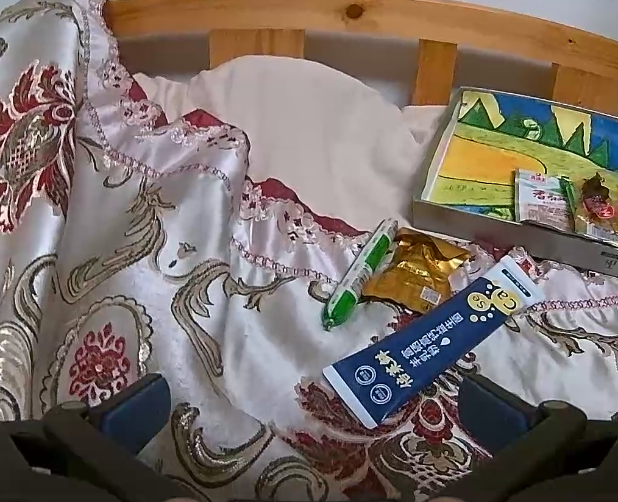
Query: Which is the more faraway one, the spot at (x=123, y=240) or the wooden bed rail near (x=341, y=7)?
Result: the wooden bed rail near (x=341, y=7)
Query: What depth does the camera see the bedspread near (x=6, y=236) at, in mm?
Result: approximately 240 mm
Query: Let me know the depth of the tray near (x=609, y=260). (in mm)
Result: approximately 320 mm
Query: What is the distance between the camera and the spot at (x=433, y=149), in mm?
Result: approximately 449 mm
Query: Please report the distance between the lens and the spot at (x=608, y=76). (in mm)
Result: approximately 486 mm
